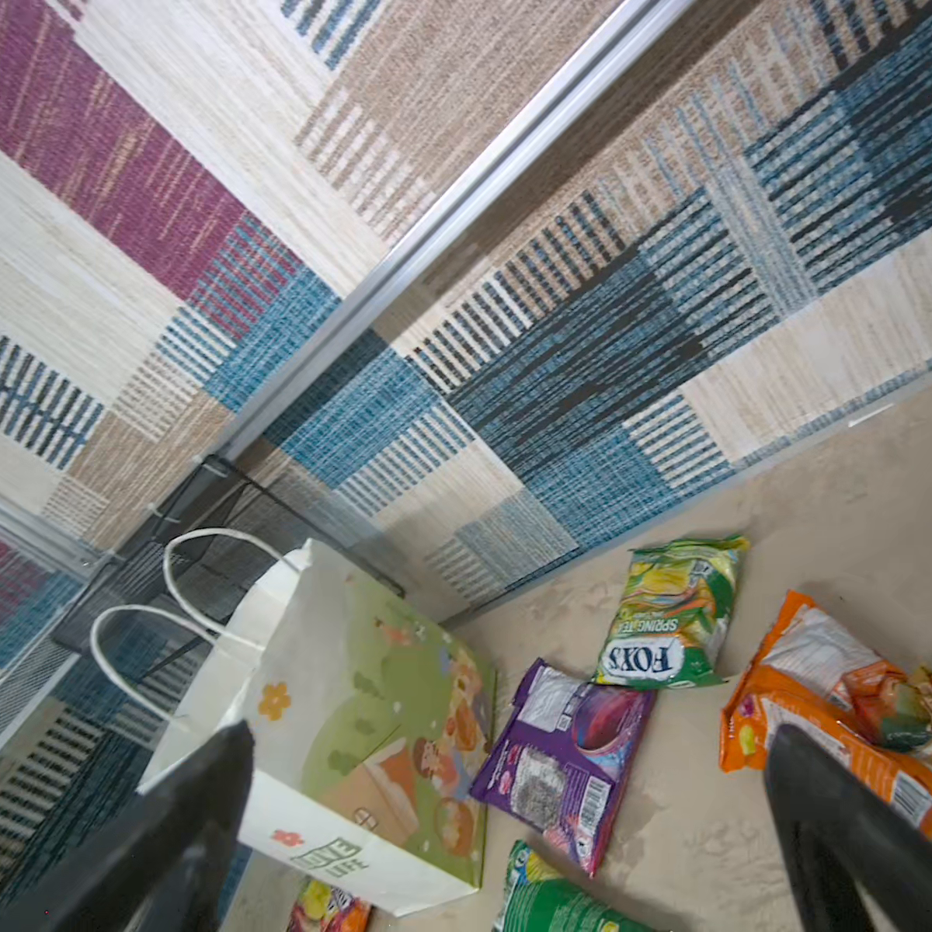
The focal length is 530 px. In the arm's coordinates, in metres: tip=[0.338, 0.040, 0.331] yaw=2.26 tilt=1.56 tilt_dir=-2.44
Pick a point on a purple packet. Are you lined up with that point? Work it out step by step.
Purple packet: at (554, 771)
Where the gripper would land if lowered straight down: below the picture
Error right in the picture ≈ -0.190 m
Error up in the picture ≈ 0.219 m
Picture right, in the arm's axes = (cos(yaw), sin(yaw)) = (cos(2.26), sin(2.26)) = (-0.636, 0.772)
Picture up, in the arm's axes = (-sin(yaw), cos(yaw)) = (-0.772, -0.636)
Move = error right × picture right + error up × picture up = -0.190 × (-0.636, 0.772) + 0.219 × (-0.772, -0.636) = (-0.048, -0.286) m
New position = tip + move = (0.338, 0.040) + (-0.048, -0.286) = (0.290, -0.246) m
Distance to move = √((-0.048)² + (-0.286)²) = 0.290 m
Lined up (within 0.02 m)? 0.290 ≥ 0.02, so no
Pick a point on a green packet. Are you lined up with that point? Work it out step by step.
Green packet: at (669, 626)
Where the gripper would land if lowered straight down: below the picture
Error right in the picture ≈ -0.049 m
Error up in the picture ≈ 0.268 m
Picture right, in the arm's axes = (cos(yaw), sin(yaw)) = (cos(2.26), sin(2.26)) = (-0.636, 0.772)
Picture up, in the arm's axes = (-sin(yaw), cos(yaw)) = (-0.772, -0.636)
Move = error right × picture right + error up × picture up = -0.049 × (-0.636, 0.772) + 0.268 × (-0.772, -0.636) = (-0.176, -0.208) m
New position = tip + move = (0.338, 0.040) + (-0.176, -0.208) = (0.162, -0.168) m
Distance to move = √((-0.176)² + (-0.208)²) = 0.272 m
Lined up (within 0.02 m)? 0.272 ≥ 0.02, so no
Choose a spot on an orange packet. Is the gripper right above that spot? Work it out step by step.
Orange packet: at (917, 778)
Where the gripper would land if lowered straight down: below the picture
Error right in the picture ≈ 0.048 m
Error up in the picture ≈ 0.102 m
Picture right, in the arm's axes = (cos(yaw), sin(yaw)) = (cos(2.26), sin(2.26)) = (-0.636, 0.772)
Picture up, in the arm's axes = (-sin(yaw), cos(yaw)) = (-0.772, -0.636)
Move = error right × picture right + error up × picture up = 0.048 × (-0.636, 0.772) + 0.102 × (-0.772, -0.636) = (-0.109, -0.028) m
New position = tip + move = (0.338, 0.040) + (-0.109, -0.028) = (0.229, 0.012) m
Distance to move = √((-0.109)² + (-0.028)²) = 0.113 m
Lined up (within 0.02 m)? 0.113 ≥ 0.02, so no
